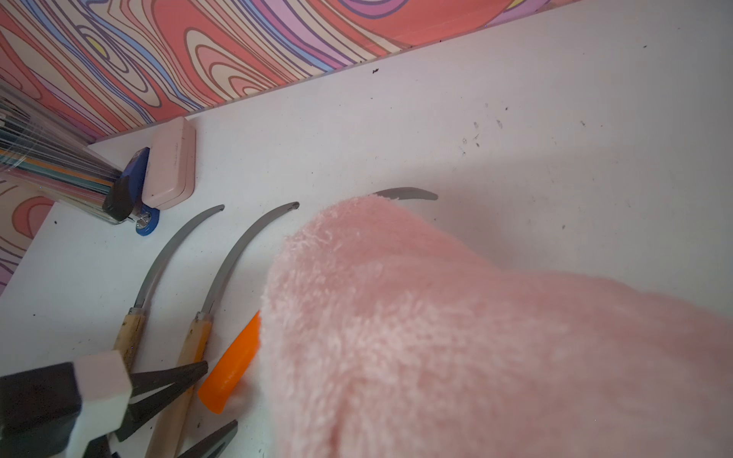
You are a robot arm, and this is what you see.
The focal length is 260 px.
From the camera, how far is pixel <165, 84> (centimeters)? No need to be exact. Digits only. 50
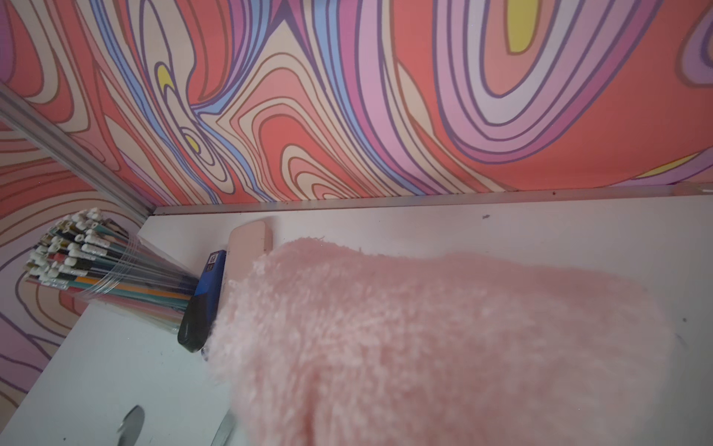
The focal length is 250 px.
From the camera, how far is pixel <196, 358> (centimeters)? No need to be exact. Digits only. 35
